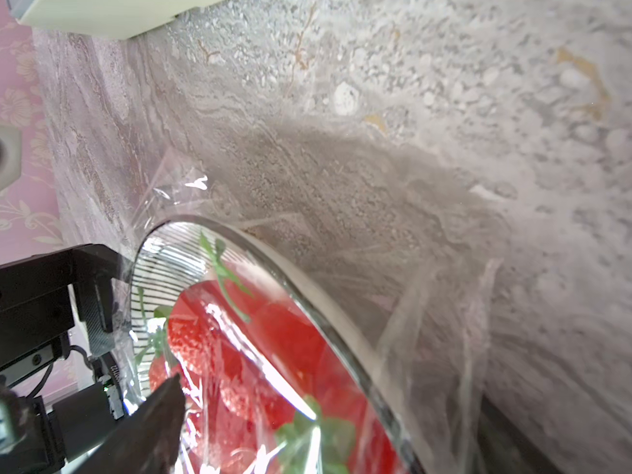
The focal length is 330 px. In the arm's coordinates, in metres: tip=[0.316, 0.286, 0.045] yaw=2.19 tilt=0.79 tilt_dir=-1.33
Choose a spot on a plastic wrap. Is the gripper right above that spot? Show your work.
Plastic wrap: at (363, 297)
Spot straight below the gripper: (377, 344)
Gap right in the image ≈ -0.006 m
Gap up in the image ≈ 0.015 m
Image right, in the arm's axes = (cos(yaw), sin(yaw)) = (cos(2.19), sin(2.19)) = (-0.580, 0.814)
Image up, in the arm's axes = (-sin(yaw), cos(yaw)) = (-0.814, -0.580)
Move = gap right · image right + gap up · image up = -0.006 · (-0.580, 0.814) + 0.015 · (-0.814, -0.580) = (-0.009, -0.014) m
Target = tip + move = (0.316, 0.286) + (-0.009, -0.014) = (0.307, 0.272) m
Length of the move = √((-0.009)² + (-0.014)²) = 0.017 m
Lined up (within 0.02 m)? 0.017 < 0.02, so yes
